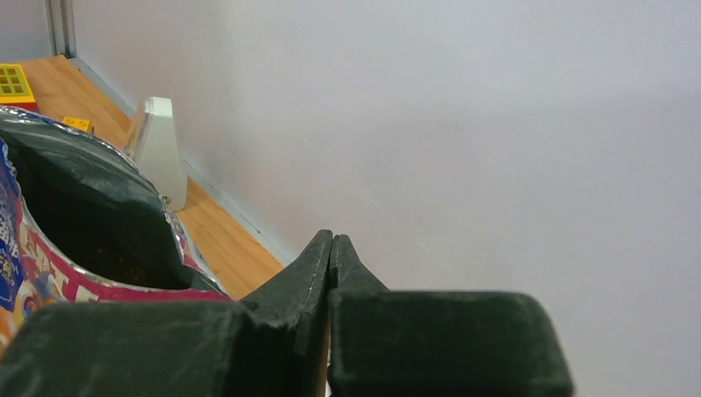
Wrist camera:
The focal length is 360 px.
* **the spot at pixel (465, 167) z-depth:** 42.1 cm.
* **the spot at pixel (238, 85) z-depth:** 54.7 cm.
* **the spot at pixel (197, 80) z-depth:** 58.7 cm.
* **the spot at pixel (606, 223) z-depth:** 36.9 cm.
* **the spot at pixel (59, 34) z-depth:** 71.0 cm.
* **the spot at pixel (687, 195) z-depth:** 32.3 cm.
